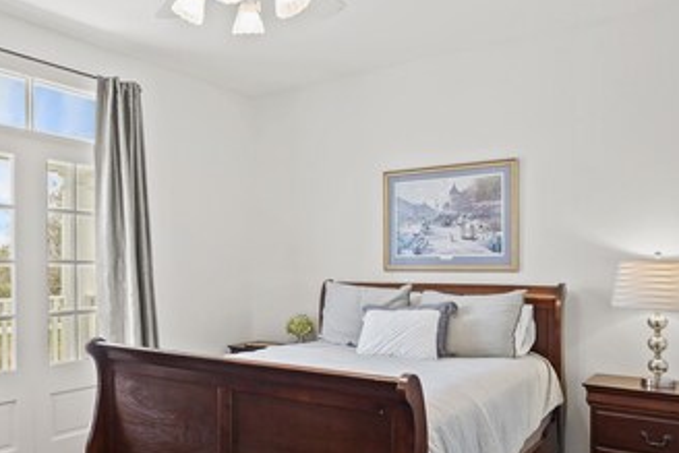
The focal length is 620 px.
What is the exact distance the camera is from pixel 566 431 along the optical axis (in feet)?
12.9

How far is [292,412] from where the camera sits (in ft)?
7.37

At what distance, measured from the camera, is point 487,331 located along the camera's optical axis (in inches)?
144

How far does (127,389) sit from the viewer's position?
108 inches

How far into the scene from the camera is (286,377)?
2250 millimetres

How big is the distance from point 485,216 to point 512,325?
2.84 feet

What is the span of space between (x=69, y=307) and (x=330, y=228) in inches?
81.9

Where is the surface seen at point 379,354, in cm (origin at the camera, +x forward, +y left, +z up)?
(365, -22, -76)

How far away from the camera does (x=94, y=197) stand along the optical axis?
373cm

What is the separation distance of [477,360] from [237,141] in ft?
8.73

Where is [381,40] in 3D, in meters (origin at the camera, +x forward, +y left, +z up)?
(4.13, -0.23, 1.15)

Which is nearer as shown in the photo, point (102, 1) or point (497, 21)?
point (102, 1)

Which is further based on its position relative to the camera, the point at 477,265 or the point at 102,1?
the point at 477,265

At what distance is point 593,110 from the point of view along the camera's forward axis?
4055mm

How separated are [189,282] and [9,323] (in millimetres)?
1475

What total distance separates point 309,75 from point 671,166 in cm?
239

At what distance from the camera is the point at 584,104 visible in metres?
4.08

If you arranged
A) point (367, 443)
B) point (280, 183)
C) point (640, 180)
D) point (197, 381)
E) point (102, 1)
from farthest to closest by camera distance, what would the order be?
point (280, 183), point (640, 180), point (102, 1), point (197, 381), point (367, 443)

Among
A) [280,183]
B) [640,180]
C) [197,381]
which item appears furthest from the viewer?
[280,183]

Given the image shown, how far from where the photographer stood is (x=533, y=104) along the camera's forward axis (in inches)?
166

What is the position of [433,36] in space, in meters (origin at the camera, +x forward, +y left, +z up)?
(4.12, -0.54, 1.15)

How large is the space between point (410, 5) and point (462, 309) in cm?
173
